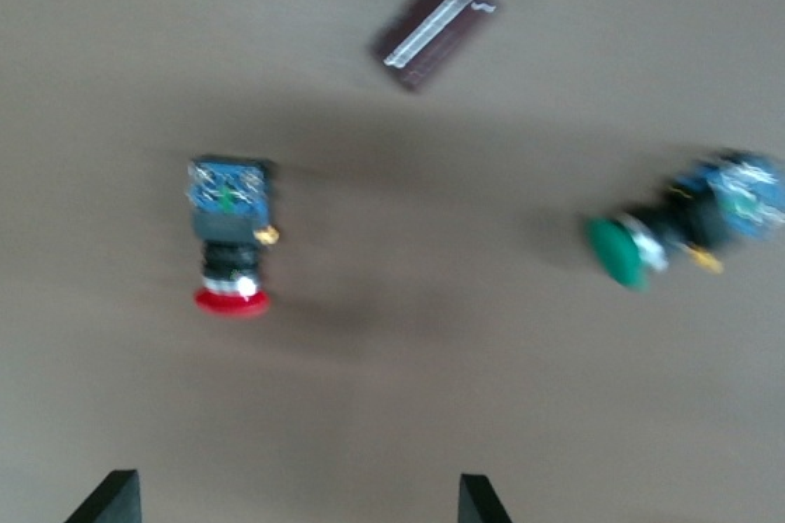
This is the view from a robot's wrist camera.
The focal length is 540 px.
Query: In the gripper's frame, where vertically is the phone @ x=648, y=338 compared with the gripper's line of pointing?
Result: I can't find the phone in this picture.
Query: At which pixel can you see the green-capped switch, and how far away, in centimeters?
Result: x=673, y=229, 25.5 cm
